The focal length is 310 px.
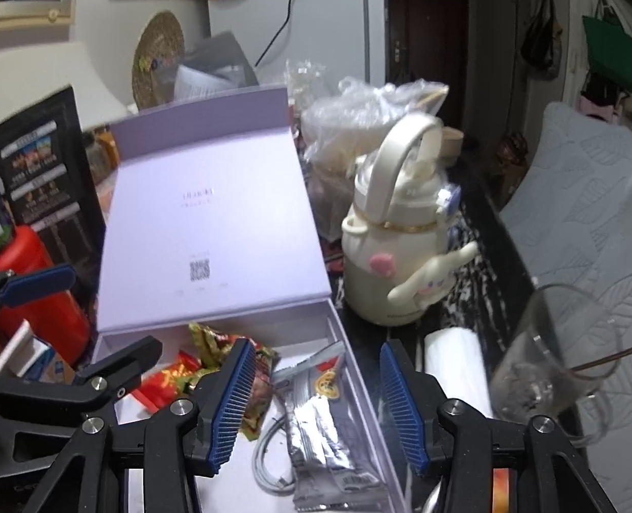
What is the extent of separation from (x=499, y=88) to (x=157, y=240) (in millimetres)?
3227

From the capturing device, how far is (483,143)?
286.5 centimetres

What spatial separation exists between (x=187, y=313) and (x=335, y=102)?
0.911 ft

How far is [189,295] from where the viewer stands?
258 millimetres

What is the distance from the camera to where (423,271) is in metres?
0.24

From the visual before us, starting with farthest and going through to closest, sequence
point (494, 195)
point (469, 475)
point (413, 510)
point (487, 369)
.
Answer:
point (494, 195)
point (487, 369)
point (413, 510)
point (469, 475)

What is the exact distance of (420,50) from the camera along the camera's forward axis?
281.0cm

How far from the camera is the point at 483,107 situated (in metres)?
2.72

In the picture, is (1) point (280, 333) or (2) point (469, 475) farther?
(1) point (280, 333)

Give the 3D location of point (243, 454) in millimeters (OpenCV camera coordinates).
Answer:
(-58, 155, 207)

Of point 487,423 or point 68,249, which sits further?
point 68,249

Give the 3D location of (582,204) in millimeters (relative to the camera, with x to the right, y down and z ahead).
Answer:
(546, -111, 466)

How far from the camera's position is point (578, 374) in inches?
5.15

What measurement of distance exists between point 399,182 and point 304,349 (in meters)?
0.17

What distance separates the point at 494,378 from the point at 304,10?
2.992ft

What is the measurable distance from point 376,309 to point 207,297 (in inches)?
5.94

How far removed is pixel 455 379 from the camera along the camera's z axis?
0.22 metres

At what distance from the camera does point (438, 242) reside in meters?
0.24

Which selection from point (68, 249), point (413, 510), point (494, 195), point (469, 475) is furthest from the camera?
point (494, 195)

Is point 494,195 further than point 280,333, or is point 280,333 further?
point 494,195

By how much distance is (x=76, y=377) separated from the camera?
0.09 metres

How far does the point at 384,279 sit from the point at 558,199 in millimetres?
588

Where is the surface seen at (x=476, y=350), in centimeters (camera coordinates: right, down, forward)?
(14.2, 8.3, 24.3)
